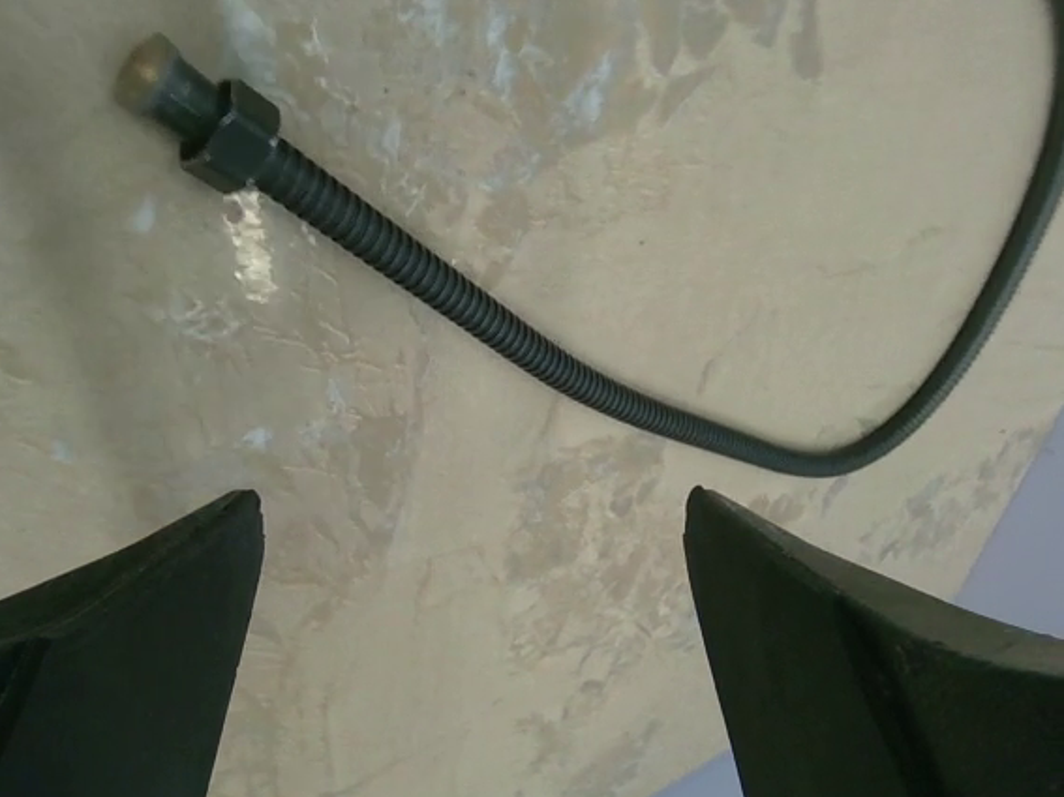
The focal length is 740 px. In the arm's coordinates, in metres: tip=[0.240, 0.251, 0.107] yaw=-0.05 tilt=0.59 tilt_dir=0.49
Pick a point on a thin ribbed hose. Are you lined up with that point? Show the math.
Thin ribbed hose: pixel (289, 177)
Going straight down, the gripper lands at: (315, 320)
Gap right in the image ~ -0.006 m
Gap up in the image ~ 0.047 m
Image right, in the arm's axes = (cos(yaw), sin(yaw)) = (cos(-0.05), sin(-0.05)) = (0.999, -0.050)
Image up, in the arm's axes = (-sin(yaw), cos(yaw)) = (0.050, 0.999)
Move = gap right * image right + gap up * image up = -0.006 * (0.999, -0.050) + 0.047 * (0.050, 0.999) = (-0.004, 0.047) m
New position = tip + move = (0.240, 0.251) + (-0.004, 0.047) = (0.236, 0.298) m
Length of the move = sqrt((-0.004)**2 + 0.047**2) = 0.047 m
Lined up (within 0.02 m)? 0.047 >= 0.02, so no
